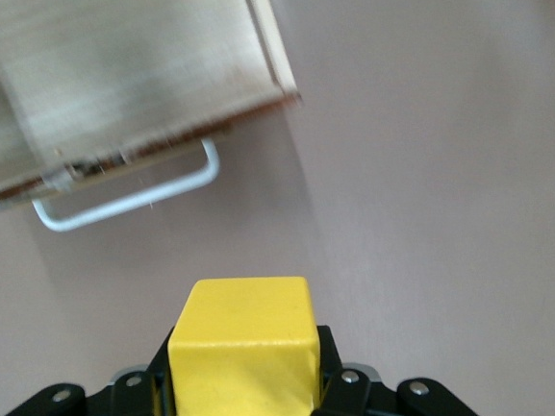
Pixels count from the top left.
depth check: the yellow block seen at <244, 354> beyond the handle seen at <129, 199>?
no
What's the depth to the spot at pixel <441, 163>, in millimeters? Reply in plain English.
The distance from the camera to the spot at pixel <441, 163> is 443 millimeters.
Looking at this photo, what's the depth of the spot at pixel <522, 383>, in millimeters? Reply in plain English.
The spot at pixel <522, 383> appears at a camera distance of 464 millimeters.
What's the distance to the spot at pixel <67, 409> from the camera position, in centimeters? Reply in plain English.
The spot at pixel <67, 409> is at a depth of 10.0 centimeters.
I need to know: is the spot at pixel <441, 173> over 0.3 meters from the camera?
yes
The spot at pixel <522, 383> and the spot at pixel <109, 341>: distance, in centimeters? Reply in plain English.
The spot at pixel <522, 383> and the spot at pixel <109, 341> are 52.8 centimeters apart.
